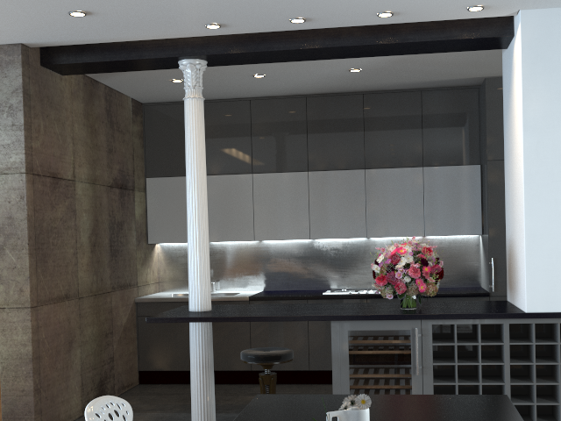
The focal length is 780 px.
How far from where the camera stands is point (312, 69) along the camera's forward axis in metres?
7.07

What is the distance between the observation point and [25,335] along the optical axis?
5837mm

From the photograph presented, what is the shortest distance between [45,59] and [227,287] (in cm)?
349

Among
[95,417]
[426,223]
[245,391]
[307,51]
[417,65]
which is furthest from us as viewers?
[426,223]

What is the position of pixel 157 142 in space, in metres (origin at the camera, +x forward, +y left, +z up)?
(8.51, 1.33, 0.73)

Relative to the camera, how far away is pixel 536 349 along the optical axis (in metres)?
5.59

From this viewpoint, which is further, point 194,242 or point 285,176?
point 285,176

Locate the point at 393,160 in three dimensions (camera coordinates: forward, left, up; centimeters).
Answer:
(811, -117, 52)

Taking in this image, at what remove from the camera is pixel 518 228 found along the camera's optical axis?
557 cm

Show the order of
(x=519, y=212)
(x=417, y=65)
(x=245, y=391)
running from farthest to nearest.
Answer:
1. (x=245, y=391)
2. (x=417, y=65)
3. (x=519, y=212)

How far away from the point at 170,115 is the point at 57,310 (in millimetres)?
2953

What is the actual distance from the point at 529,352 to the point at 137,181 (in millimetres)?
4524

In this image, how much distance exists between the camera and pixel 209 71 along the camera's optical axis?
704 centimetres

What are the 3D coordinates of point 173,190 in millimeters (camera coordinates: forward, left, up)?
(8474, 1154, 211)

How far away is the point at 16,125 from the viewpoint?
19.3 feet

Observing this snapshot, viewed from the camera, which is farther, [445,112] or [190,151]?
[445,112]

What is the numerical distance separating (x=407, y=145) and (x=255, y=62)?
2.41 m

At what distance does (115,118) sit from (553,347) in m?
4.63

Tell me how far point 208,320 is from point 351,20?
2358mm

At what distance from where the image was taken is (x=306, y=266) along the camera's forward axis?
28.2 ft

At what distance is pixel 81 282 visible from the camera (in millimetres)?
6767

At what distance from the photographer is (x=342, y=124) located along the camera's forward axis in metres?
8.20

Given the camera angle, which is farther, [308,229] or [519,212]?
[308,229]
